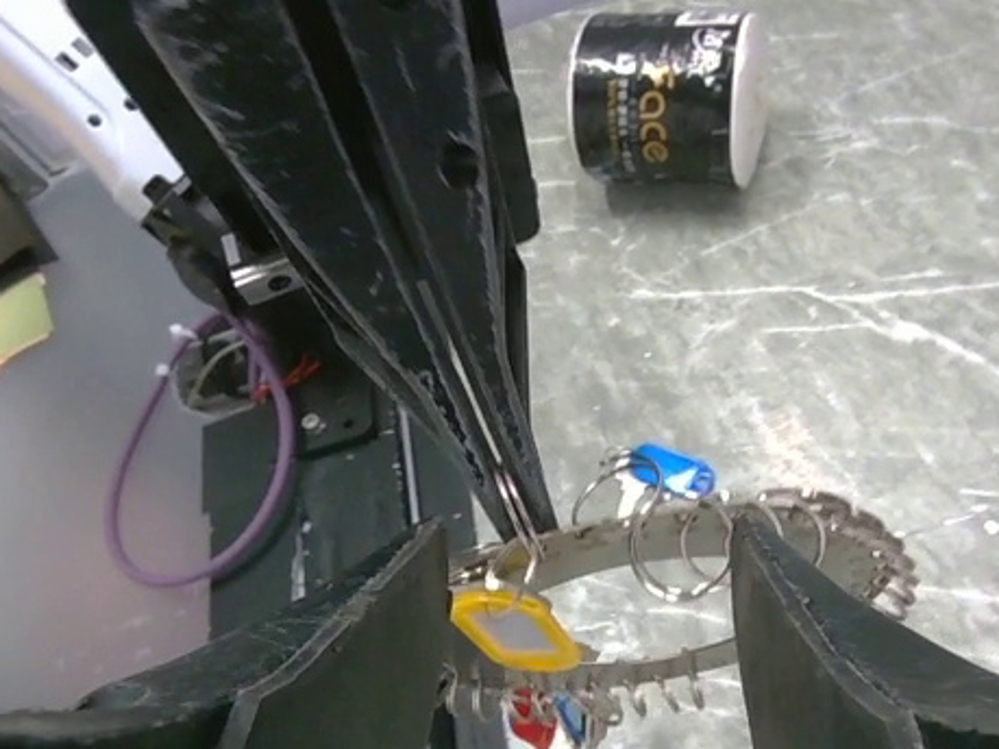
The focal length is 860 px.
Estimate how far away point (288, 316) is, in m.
0.511
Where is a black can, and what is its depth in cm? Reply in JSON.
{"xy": [667, 99], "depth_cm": 49.0}
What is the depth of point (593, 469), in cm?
47.6
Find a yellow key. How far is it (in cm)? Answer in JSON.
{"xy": [516, 630], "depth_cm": 19.1}
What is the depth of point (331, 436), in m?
0.512
